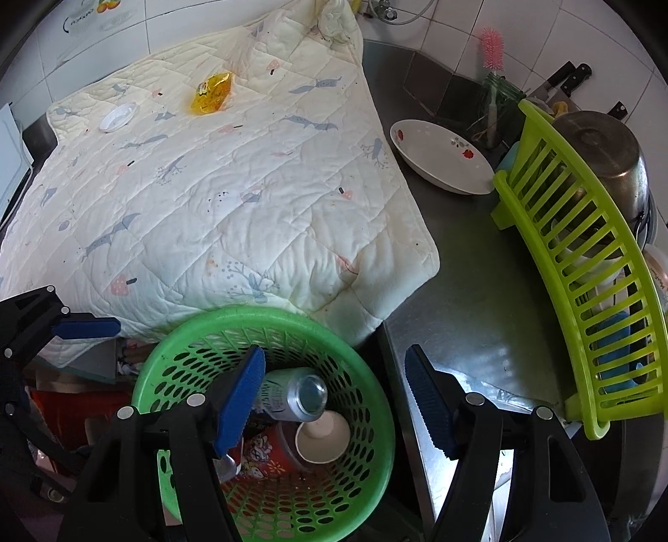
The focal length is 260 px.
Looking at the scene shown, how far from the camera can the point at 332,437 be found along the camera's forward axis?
27.5 cm

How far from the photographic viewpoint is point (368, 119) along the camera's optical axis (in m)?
0.357

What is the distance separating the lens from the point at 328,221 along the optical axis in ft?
0.870

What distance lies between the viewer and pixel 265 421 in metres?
0.295

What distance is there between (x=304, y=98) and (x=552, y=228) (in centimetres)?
42.7

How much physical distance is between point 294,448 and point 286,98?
538 millimetres

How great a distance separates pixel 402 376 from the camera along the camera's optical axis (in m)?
0.213

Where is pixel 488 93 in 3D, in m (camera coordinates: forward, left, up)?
(0.377, -0.322, 0.376)

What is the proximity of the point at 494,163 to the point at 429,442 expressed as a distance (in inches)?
20.45

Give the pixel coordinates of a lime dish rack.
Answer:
(587, 266)

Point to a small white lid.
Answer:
(118, 117)

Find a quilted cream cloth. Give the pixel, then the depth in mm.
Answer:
[232, 198], 266 mm

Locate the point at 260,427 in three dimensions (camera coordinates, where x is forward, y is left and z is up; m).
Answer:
(0.298, 0.100, -0.211)

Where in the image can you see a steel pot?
(604,160)

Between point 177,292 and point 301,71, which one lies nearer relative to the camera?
point 177,292

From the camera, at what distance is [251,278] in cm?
23.5

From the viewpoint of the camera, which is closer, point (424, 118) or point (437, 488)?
point (437, 488)

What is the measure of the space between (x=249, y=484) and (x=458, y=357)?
12.82 inches

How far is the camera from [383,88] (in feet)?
1.718

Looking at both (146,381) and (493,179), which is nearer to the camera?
(146,381)

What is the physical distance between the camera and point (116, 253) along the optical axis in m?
0.214
